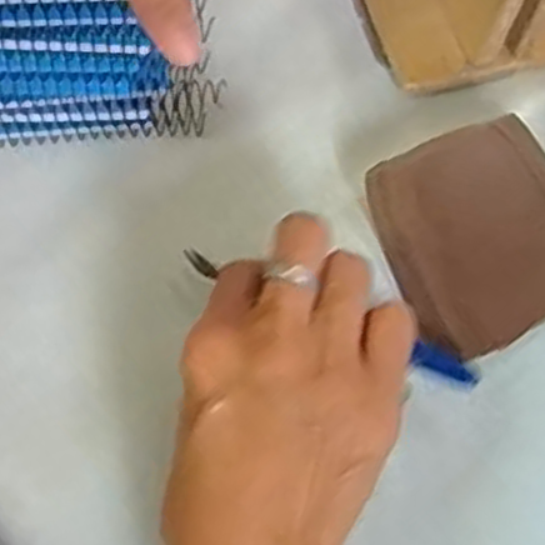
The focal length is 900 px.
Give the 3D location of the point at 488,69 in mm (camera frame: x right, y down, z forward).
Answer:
(104, -98, 431)

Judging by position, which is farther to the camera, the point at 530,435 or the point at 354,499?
the point at 530,435

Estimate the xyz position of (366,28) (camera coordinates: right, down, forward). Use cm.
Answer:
(4.9, -12.5, 45.1)

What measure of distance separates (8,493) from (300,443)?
141 mm

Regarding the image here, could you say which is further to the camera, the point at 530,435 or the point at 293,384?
the point at 530,435

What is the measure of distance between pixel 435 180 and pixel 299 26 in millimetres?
116

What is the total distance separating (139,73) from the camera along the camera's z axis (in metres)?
0.376

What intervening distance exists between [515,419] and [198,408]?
6.44 inches

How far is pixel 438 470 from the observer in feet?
1.285

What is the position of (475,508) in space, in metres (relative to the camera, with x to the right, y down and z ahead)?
(0.081, 0.094, 0.386)

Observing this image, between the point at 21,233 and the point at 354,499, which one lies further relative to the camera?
the point at 21,233

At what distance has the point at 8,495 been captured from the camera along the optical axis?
0.367m

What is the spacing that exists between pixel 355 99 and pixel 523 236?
10.5cm

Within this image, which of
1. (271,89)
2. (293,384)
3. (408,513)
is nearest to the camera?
(293,384)

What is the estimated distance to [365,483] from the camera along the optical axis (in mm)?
302

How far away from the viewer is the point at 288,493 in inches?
11.49

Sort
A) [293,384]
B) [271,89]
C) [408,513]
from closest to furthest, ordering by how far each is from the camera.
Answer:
[293,384] → [408,513] → [271,89]

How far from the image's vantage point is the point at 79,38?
0.355m

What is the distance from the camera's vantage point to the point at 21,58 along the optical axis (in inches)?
14.26

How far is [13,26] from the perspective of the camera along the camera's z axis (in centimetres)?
34.7

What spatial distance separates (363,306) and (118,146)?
163mm

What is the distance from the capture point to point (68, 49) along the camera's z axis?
0.359m

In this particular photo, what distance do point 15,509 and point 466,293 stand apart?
8.09 inches
